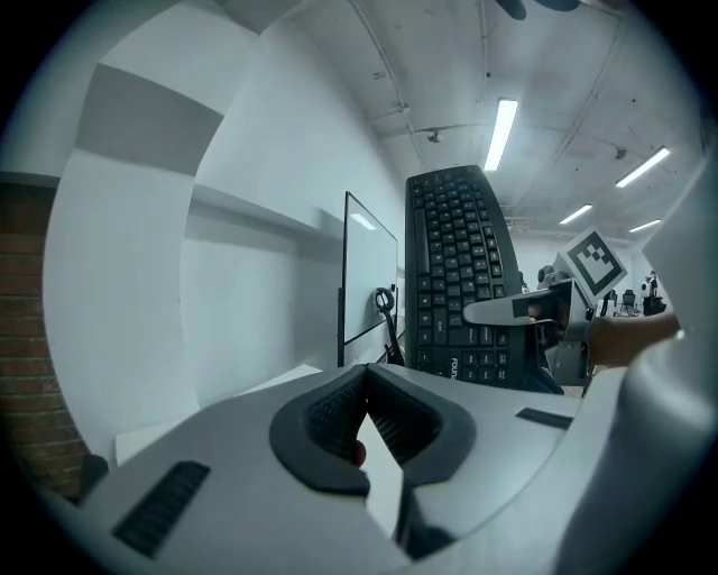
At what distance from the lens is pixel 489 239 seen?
198 millimetres

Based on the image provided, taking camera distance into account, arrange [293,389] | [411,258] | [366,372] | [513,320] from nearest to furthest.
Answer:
[293,389], [366,372], [513,320], [411,258]

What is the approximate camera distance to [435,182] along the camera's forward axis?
0.268 meters

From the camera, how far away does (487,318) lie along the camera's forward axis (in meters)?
0.160

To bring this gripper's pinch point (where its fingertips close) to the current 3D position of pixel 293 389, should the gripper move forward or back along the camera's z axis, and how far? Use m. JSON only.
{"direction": "back", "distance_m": 0.039}

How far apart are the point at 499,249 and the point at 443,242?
0.258 ft

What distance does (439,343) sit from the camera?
191 mm

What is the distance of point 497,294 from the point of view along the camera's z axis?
0.175m

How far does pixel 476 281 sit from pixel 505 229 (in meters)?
0.095

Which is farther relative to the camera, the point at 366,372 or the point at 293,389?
the point at 366,372

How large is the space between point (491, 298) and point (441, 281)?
67 mm

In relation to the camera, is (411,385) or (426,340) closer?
(411,385)

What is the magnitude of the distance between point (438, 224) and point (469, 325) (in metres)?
0.153

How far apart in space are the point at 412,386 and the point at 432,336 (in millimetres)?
140

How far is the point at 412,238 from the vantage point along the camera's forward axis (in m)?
0.256

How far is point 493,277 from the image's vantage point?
185 millimetres

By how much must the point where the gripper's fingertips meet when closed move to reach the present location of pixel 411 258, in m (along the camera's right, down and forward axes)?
(0.066, -0.091, 0.138)

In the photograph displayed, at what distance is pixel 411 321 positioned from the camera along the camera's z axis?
0.719 ft

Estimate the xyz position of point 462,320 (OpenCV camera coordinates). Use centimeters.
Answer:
(12.1, 4.5, 18.5)

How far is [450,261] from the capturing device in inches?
8.47

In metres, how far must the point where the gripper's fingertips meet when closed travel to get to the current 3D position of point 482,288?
0.169

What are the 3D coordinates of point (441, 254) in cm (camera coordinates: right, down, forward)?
(11.1, -4.1, 22.3)

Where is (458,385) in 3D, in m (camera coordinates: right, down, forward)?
(0.047, 0.050, 0.070)

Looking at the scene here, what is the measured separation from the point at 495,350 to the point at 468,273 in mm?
101

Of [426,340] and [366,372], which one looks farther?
[426,340]

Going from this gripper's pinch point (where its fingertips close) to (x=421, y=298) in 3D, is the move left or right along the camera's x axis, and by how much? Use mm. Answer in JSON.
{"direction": "right", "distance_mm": 71}

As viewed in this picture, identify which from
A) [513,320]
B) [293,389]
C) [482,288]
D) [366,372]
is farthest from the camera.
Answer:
[482,288]
